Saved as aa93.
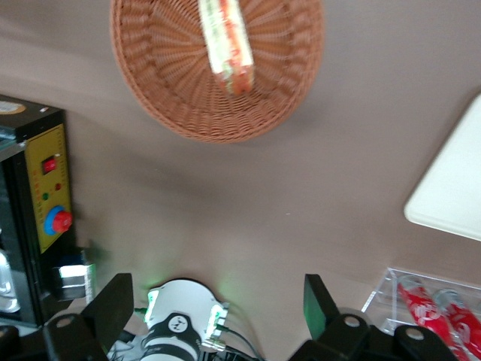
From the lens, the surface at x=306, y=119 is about 493 mm away.
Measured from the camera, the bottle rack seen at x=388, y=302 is 680 mm away.
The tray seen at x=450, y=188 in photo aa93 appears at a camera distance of 531 mm.
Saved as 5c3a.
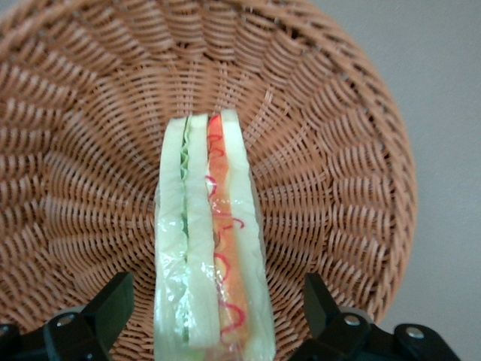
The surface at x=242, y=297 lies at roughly 123 mm from the camera.
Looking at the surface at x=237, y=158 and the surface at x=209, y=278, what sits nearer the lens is the surface at x=209, y=278.
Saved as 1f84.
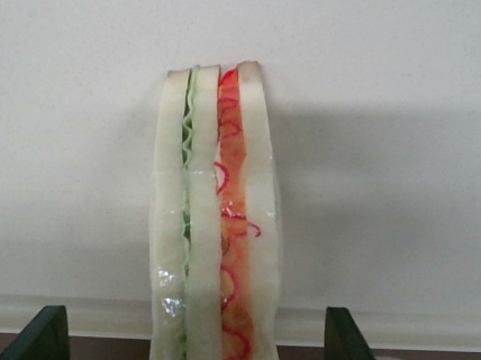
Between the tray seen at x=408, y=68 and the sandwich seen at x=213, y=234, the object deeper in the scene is the tray.
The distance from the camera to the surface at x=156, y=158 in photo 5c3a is 210 mm.
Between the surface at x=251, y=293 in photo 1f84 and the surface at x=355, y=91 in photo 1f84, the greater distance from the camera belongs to the surface at x=355, y=91 in photo 1f84.
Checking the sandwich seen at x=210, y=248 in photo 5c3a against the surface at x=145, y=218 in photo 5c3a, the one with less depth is the sandwich seen at x=210, y=248 in photo 5c3a.
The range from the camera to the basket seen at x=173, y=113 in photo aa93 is 470 mm.
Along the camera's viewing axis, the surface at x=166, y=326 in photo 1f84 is 155 mm out.
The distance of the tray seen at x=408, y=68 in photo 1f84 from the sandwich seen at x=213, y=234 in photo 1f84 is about 133 mm.
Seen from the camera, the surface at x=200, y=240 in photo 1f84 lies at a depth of 157 mm.
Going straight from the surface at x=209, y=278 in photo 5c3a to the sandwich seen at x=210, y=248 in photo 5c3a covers 14 mm.
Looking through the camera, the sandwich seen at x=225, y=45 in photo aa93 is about 354 mm away.
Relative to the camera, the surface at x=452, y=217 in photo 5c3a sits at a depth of 231 mm.
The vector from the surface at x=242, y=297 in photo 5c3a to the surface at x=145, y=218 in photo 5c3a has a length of 122 mm.
